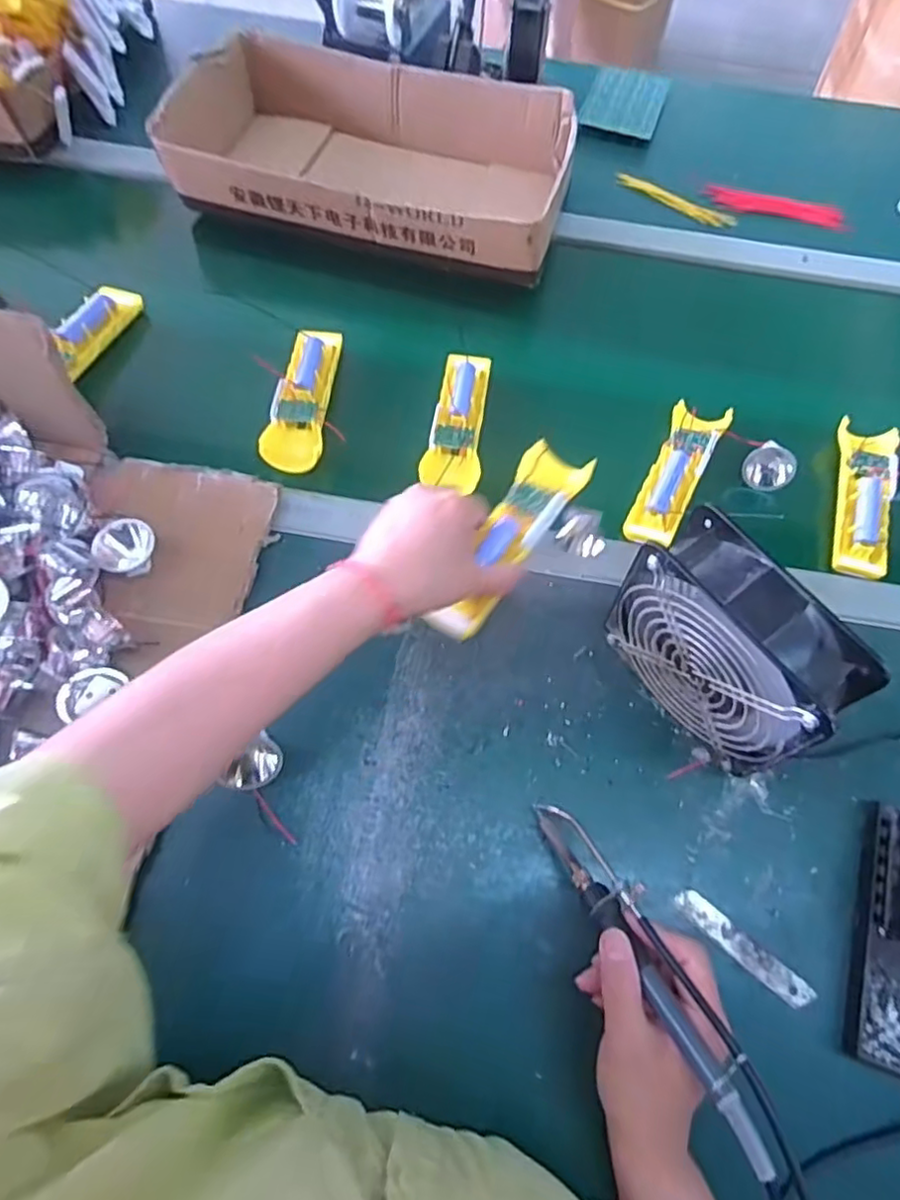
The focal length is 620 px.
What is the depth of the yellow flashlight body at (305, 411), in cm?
57.5
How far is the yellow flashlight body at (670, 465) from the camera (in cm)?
55.7
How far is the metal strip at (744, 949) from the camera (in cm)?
41.4
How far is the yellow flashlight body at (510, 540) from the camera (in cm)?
44.7
